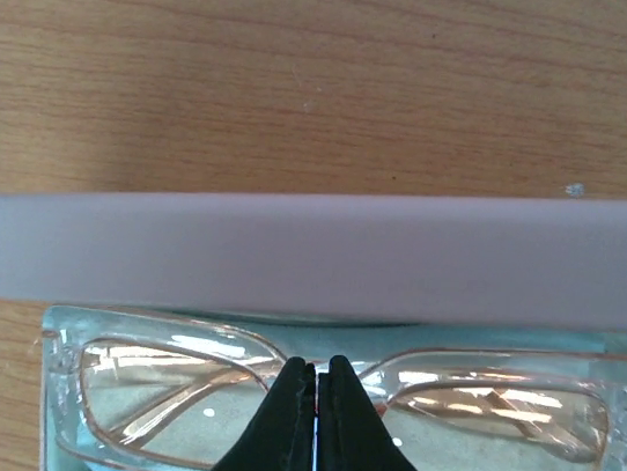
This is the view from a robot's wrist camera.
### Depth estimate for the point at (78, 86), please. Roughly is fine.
About 15 centimeters

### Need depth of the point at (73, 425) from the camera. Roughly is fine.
About 13 centimeters

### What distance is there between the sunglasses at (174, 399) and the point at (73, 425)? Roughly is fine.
About 3 centimeters

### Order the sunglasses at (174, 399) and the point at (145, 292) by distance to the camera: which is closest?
The point at (145, 292)

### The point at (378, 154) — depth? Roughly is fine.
About 13 centimeters

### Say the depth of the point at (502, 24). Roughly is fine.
About 13 centimeters

